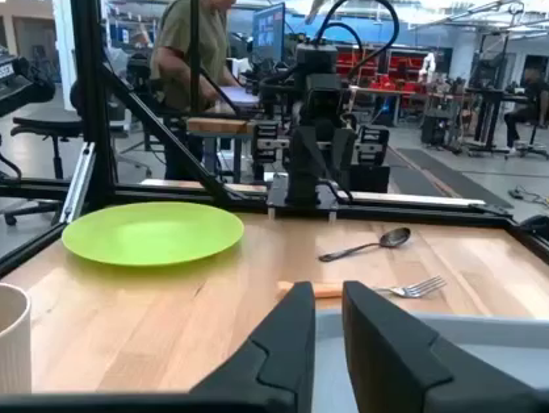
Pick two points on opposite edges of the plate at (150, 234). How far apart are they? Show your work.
Real span ~ 24.1 cm
Edge pixels: (63, 234), (242, 234)
Apparent span = 242 - 63 = 179 px
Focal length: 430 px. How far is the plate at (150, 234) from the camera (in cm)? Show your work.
Depth = focal length * real span / apparent span = 430 * 24.1 / 179 = 57.9 cm
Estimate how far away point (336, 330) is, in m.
0.417
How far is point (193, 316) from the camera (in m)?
0.441
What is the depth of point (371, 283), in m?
0.533
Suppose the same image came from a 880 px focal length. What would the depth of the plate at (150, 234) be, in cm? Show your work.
Depth = focal length * real span / apparent span = 880 * 24.1 / 179 = 118.5 cm
